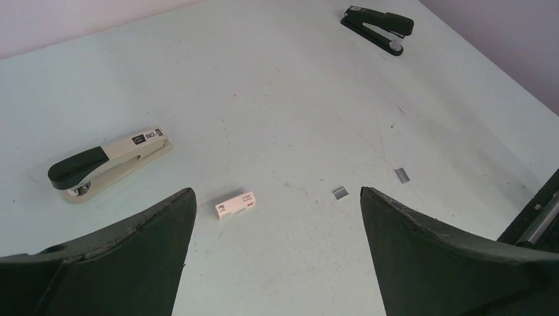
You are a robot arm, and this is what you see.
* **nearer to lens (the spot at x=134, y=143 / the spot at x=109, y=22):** the spot at x=134, y=143
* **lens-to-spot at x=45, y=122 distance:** 424 mm
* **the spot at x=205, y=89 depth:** 497 mm
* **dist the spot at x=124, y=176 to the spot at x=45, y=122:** 156 mm
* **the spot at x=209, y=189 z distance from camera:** 418 mm
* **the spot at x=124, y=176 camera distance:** 405 mm
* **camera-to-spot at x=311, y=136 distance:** 488 mm
